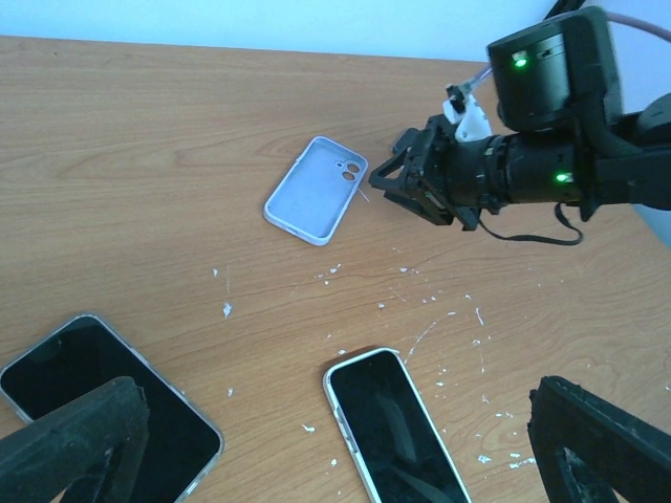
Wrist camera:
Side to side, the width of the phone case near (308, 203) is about 77 millimetres.
